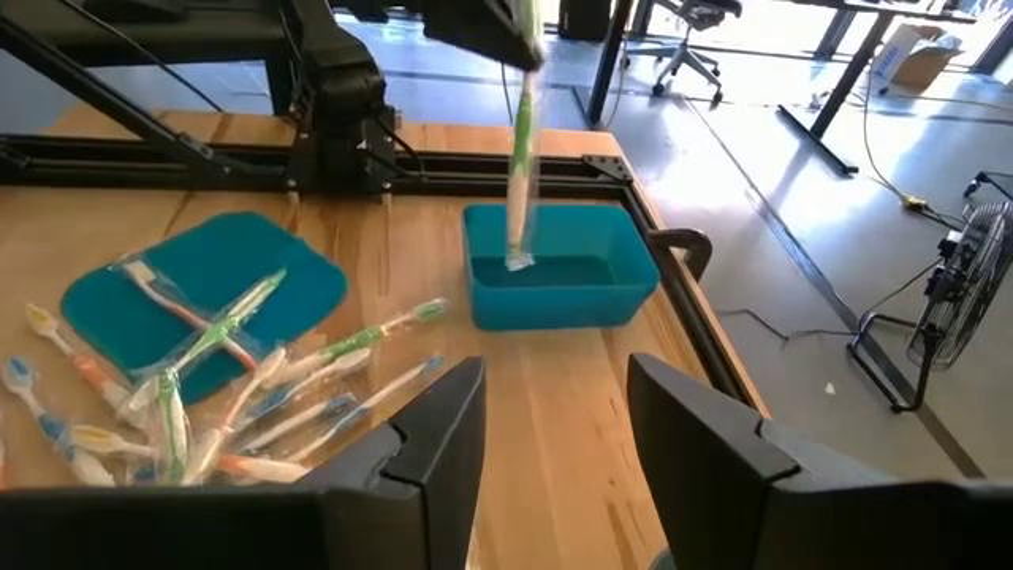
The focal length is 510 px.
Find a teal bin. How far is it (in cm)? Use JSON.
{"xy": [586, 244], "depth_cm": 60.3}
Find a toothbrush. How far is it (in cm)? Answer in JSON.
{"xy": [19, 374], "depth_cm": 39.4}
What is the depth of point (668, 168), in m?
2.553
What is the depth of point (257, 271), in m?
0.513
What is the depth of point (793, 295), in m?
1.990
